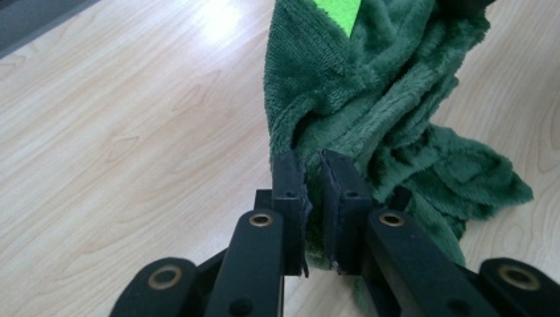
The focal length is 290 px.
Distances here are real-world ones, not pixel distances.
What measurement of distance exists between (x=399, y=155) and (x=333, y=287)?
0.098m

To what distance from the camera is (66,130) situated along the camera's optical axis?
0.253m

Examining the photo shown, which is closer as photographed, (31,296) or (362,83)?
(362,83)

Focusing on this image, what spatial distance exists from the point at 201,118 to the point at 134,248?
0.387 feet

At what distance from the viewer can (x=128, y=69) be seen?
0.282 m

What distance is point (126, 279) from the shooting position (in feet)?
0.651

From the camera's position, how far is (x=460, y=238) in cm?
19.9

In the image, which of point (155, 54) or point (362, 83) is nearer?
point (362, 83)

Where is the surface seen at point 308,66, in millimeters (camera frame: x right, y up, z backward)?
(11, 36, -112)

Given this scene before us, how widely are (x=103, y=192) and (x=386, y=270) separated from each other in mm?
233

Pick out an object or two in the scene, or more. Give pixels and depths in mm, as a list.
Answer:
- wooden table (132, 132): 250 mm
- green fleece garment (377, 93): 113 mm

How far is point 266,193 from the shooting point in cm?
8.9

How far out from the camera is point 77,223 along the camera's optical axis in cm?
21.6

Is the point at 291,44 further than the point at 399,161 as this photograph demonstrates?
No

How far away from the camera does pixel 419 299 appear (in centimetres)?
4.9

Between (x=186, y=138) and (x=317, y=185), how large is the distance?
0.575 feet

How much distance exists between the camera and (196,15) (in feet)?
1.031

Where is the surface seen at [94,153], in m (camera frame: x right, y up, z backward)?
(-0.158, 0.004, -0.242)
